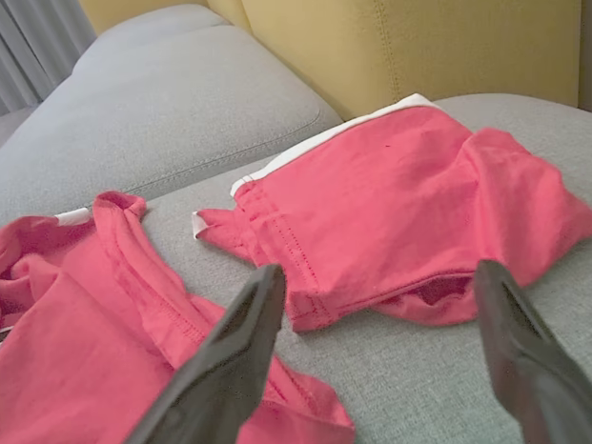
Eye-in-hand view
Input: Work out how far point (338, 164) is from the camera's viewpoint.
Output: 28.0 centimetres
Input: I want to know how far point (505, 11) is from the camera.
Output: 54.2 centimetres
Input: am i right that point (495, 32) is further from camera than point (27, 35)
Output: no
